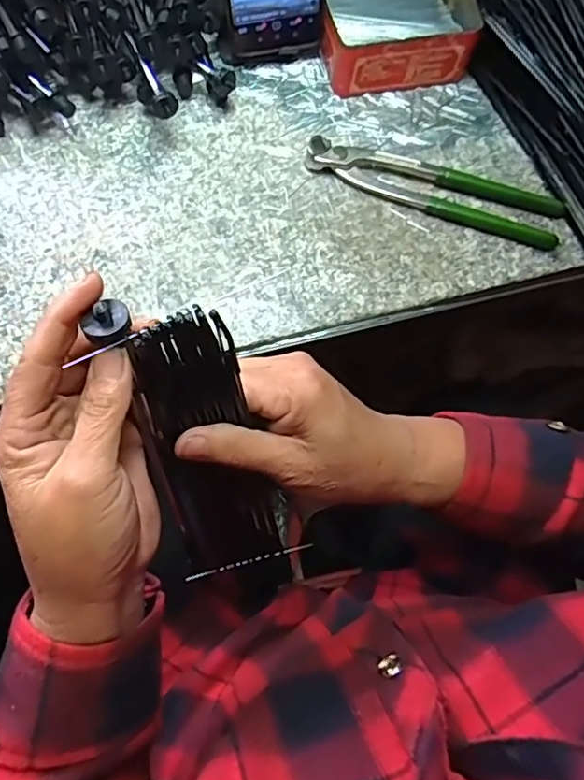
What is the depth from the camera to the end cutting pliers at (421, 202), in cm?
43.7
